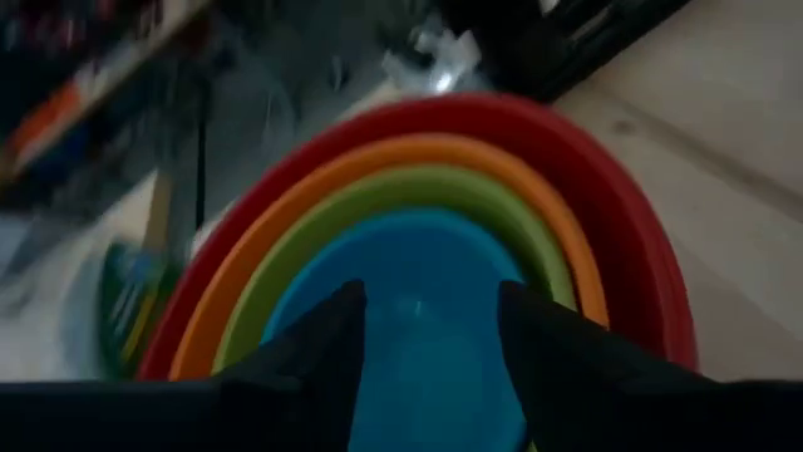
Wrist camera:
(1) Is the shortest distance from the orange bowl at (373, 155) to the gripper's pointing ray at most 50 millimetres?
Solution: Yes
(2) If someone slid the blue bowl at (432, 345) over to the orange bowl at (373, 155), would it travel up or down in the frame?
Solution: up
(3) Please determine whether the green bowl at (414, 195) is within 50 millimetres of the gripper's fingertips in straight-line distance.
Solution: No
